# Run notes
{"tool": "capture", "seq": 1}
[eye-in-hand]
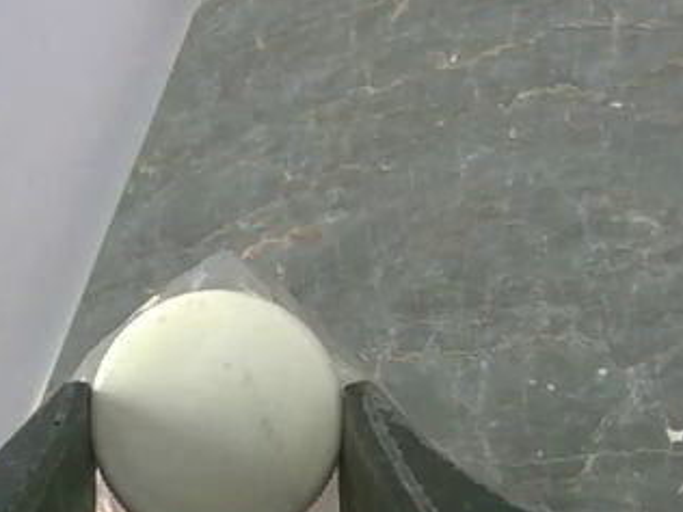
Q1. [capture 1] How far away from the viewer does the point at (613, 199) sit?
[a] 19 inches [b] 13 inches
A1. a

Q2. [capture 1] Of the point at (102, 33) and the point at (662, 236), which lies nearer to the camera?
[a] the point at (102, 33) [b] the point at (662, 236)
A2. b

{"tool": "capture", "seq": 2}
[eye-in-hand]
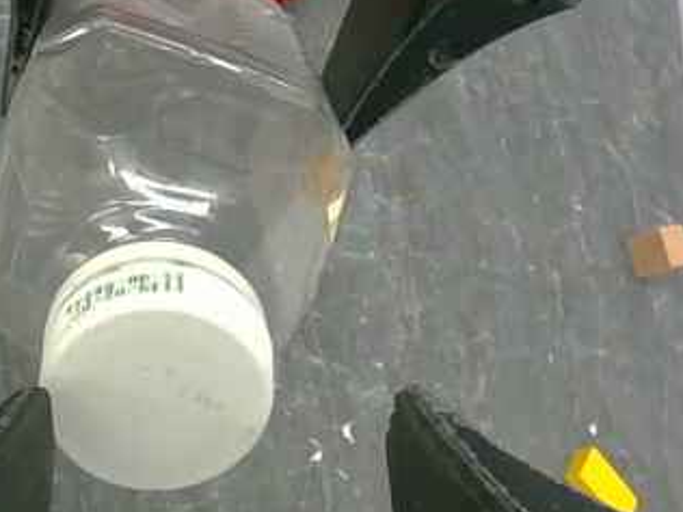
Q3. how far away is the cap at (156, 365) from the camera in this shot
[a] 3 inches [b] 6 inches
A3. b

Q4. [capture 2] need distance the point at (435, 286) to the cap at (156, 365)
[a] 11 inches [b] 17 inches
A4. b

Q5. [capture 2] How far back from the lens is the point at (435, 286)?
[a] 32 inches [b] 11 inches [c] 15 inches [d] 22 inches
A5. d

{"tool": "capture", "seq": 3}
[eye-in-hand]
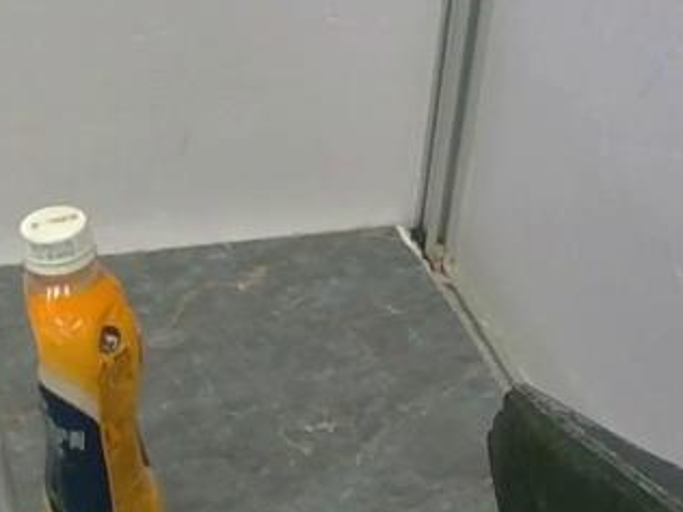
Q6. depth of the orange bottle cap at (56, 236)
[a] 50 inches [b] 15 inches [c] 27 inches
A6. b

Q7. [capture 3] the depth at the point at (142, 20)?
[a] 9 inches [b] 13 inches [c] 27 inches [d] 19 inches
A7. c

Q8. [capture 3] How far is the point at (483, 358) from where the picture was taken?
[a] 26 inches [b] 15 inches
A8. a

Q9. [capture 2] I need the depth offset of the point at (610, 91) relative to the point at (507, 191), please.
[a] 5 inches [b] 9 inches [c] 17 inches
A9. a

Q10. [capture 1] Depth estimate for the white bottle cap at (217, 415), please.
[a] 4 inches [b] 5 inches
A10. b

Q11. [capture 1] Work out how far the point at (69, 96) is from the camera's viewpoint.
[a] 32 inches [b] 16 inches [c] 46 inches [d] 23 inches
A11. a

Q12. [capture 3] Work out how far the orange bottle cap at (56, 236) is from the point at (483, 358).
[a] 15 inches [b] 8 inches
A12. a

